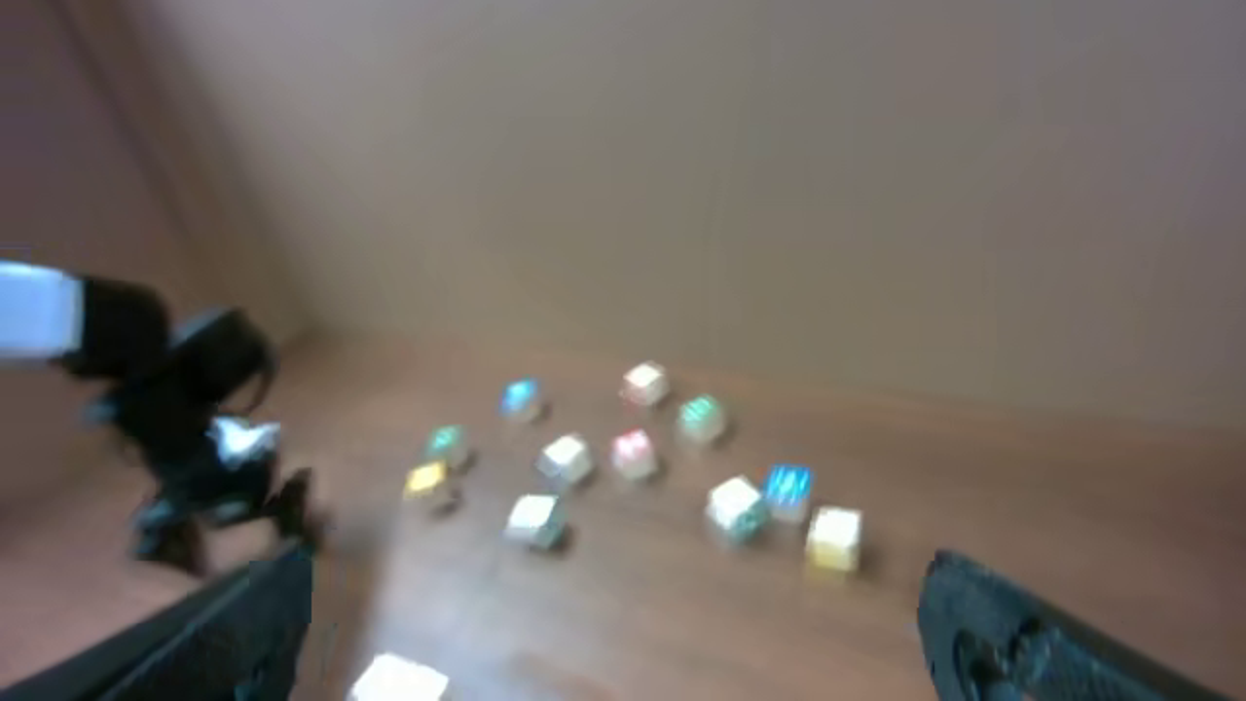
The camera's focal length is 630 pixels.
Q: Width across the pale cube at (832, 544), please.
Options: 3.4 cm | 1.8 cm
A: 3.4 cm
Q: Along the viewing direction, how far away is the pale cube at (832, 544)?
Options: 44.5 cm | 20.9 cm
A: 44.5 cm
